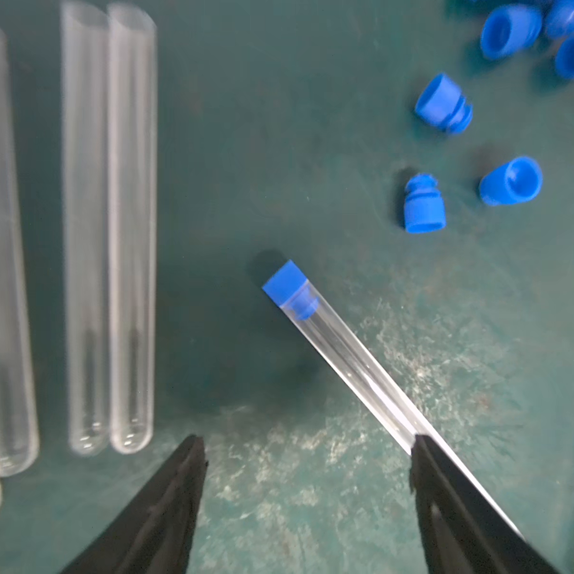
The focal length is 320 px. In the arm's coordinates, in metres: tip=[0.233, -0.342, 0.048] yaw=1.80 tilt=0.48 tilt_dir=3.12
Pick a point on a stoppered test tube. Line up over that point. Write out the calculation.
Stoppered test tube: pixel (349, 361)
Where the gripper would land: (296, 411)
Offset right in the picture ≈ 0.023 m
Offset up in the picture ≈ 0.018 m
Picture right, in the arm's axes = (cos(yaw), sin(yaw)) = (cos(1.80), sin(1.80)) = (-0.227, 0.974)
Picture up, in the arm's axes = (-sin(yaw), cos(yaw)) = (-0.974, -0.227)
Move = offset right × picture right + offset up × picture up = 0.023 × (-0.227, 0.974) + 0.018 × (-0.974, -0.227) = (-0.023, 0.018) m
Target = tip + move = (0.233, -0.342) + (-0.023, 0.018) = (0.210, -0.324) m
Distance to move = √((-0.023)² + 0.018²) = 0.029 m
Lined up before moving (within 0.02 m)? 0.029 ≥ 0.02, so no
